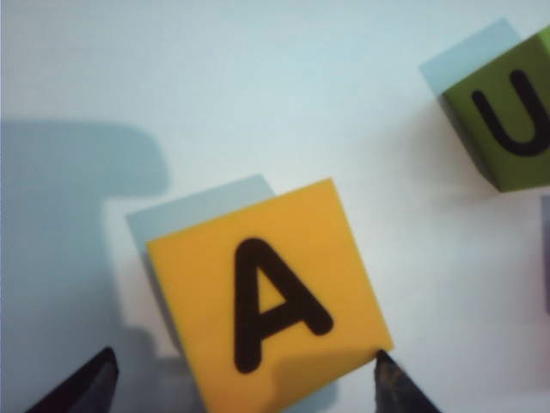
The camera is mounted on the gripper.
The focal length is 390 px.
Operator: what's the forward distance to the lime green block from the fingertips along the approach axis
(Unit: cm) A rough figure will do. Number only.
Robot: 8
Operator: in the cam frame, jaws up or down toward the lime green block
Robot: up
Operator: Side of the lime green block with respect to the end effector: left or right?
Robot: right
